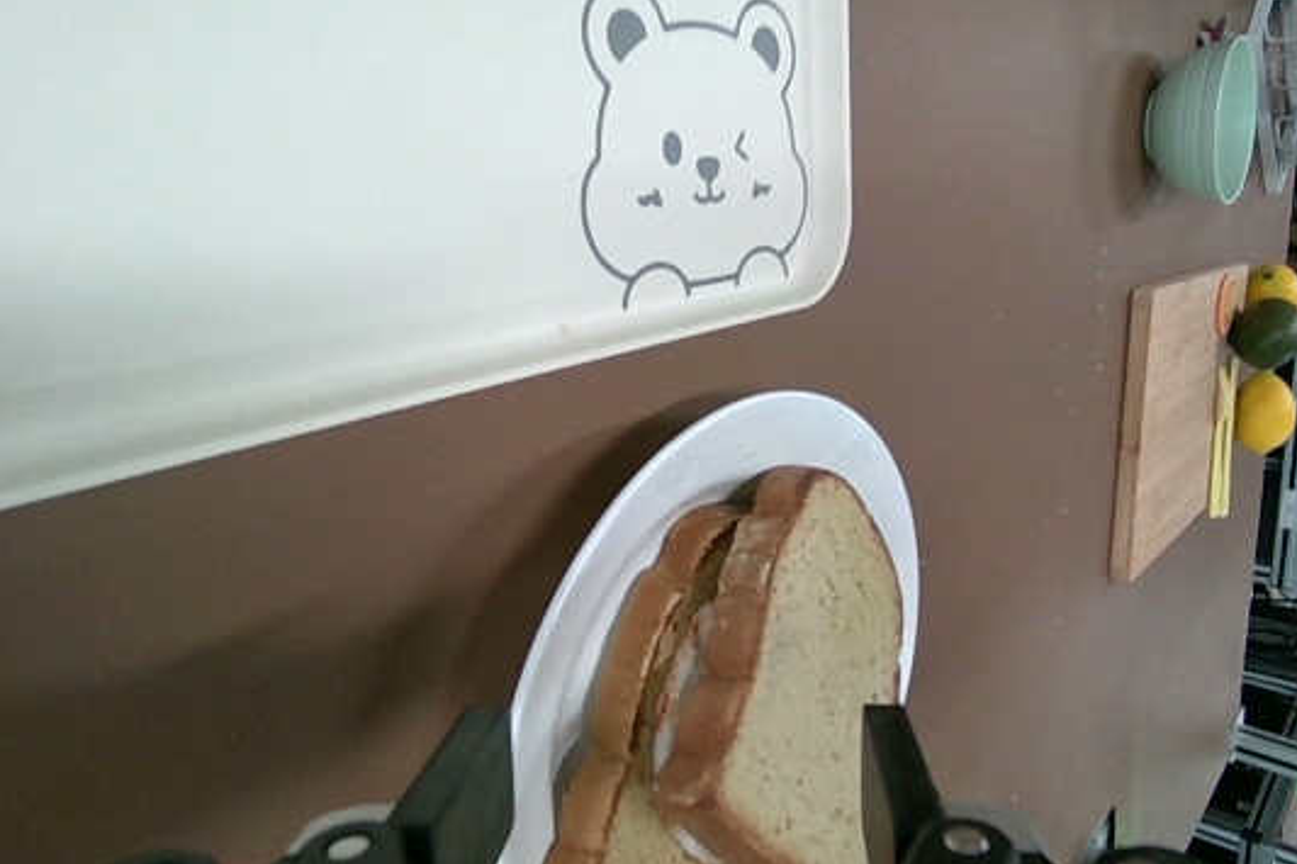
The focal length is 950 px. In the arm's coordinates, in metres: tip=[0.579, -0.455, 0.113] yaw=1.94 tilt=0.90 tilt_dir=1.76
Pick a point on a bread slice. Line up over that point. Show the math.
Bread slice: at (762, 772)
Spot straight below the gripper: (344, 582)
Gap right in the image ≈ 0.081 m
Gap up in the image ≈ -0.070 m
Image right, in the arm's axes = (cos(yaw), sin(yaw)) = (cos(1.94), sin(1.94)) = (-0.361, 0.933)
Image up, in the arm's axes = (-sin(yaw), cos(yaw)) = (-0.933, -0.361)
Move = gap right × image right + gap up × image up = 0.081 × (-0.361, 0.933) + (-0.070) × (-0.933, -0.361) = (0.036, 0.101) m
New position = tip + move = (0.579, -0.455) + (0.036, 0.101) = (0.615, -0.354) m
Length of the move = √(0.036² + 0.101²) = 0.107 m
Lined up already (within 0.02 m)? 0.107 ≥ 0.02, so no
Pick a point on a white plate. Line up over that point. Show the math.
White plate: at (762, 432)
Spot straight below the gripper: (344, 582)
Gap right in the image ≈ 0.140 m
Gap up in the image ≈ 0.011 m
Image right, in the arm's axes = (cos(yaw), sin(yaw)) = (cos(1.94), sin(1.94)) = (-0.361, 0.933)
Image up, in the arm's axes = (-sin(yaw), cos(yaw)) = (-0.933, -0.361)
Move = gap right × image right + gap up × image up = 0.140 × (-0.361, 0.933) + 0.011 × (-0.933, -0.361) = (-0.061, 0.127) m
New position = tip + move = (0.579, -0.455) + (-0.061, 0.127) = (0.518, -0.328) m
Length of the move = √((-0.061)² + 0.127²) = 0.141 m
Lined up already (within 0.02 m)? 0.141 ≥ 0.02, so no
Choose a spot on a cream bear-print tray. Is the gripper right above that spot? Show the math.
Cream bear-print tray: at (378, 103)
Spot straight below the gripper: (344, 582)
Gap right in the image ≈ 0.023 m
Gap up in the image ≈ 0.115 m
Image right, in the arm's axes = (cos(yaw), sin(yaw)) = (cos(1.94), sin(1.94)) = (-0.361, 0.933)
Image up, in the arm's axes = (-sin(yaw), cos(yaw)) = (-0.933, -0.361)
Move = gap right × image right + gap up × image up = 0.023 × (-0.361, 0.933) + 0.115 × (-0.933, -0.361) = (-0.116, -0.020) m
New position = tip + move = (0.579, -0.455) + (-0.116, -0.020) = (0.463, -0.475) m
Length of the move = √((-0.116)² + (-0.020)²) = 0.118 m
Lined up (within 0.02 m)? 0.118 ≥ 0.02, so no
